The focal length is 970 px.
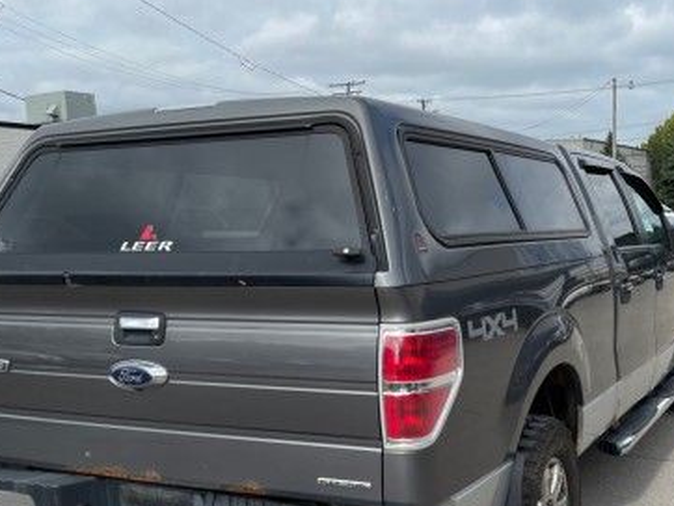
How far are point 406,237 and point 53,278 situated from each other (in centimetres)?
123

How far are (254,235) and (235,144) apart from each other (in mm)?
369

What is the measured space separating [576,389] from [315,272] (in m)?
1.68

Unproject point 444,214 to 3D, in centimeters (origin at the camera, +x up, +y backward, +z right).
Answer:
(13, -335, 37)

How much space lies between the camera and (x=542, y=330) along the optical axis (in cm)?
366

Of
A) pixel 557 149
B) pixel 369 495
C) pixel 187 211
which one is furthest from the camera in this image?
pixel 557 149

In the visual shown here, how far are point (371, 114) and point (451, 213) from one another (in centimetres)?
50

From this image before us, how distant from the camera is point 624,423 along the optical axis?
5173mm

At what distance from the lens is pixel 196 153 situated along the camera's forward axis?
3453 millimetres

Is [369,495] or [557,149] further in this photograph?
[557,149]

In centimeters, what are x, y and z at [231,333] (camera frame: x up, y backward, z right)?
(-25, -303, -33)

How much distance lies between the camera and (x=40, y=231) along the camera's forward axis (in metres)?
3.63

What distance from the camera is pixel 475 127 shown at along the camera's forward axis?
13.0 feet

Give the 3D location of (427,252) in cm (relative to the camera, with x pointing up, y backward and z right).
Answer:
(0, -300, 28)

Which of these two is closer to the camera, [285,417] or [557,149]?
[285,417]

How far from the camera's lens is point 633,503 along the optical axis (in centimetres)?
506

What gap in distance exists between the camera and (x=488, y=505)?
3.18 metres

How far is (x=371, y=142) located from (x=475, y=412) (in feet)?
3.04

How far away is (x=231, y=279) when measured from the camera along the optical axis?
9.81ft

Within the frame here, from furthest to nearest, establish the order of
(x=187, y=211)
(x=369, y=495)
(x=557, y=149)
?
1. (x=557, y=149)
2. (x=187, y=211)
3. (x=369, y=495)

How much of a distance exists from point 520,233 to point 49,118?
22124 mm

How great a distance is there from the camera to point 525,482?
333cm
